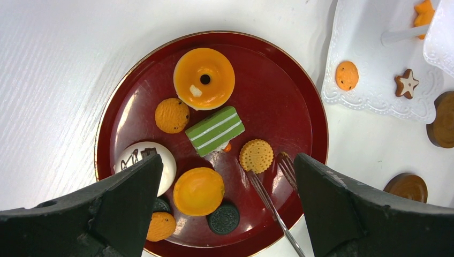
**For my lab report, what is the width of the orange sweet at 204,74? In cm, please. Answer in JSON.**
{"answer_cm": 6.9}

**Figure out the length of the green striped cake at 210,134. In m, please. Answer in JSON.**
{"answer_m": 0.065}

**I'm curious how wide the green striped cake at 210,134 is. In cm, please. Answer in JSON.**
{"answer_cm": 3.9}

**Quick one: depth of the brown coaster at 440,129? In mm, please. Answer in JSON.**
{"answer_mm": 429}

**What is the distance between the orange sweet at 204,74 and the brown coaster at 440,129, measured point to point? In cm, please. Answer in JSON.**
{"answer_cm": 45.9}

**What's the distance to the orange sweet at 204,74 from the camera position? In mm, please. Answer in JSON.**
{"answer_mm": 263}

